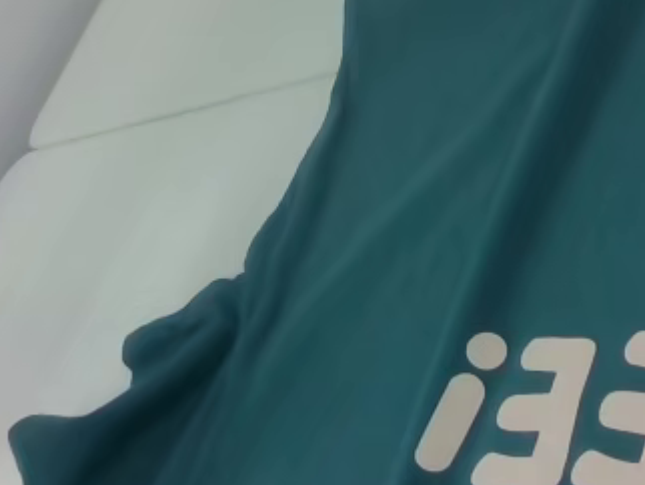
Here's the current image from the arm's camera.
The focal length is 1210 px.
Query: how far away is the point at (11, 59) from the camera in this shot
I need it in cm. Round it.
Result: Maybe 92 cm.
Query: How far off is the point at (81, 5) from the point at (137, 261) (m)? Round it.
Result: It's about 0.38 m.
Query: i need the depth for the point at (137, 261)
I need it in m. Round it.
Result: It's 0.65 m away.
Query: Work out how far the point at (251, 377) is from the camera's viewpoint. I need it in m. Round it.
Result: Roughly 0.49 m from the viewpoint.
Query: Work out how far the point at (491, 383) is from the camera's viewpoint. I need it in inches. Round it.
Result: I'd estimate 16 in.
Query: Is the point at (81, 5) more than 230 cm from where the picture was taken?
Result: no
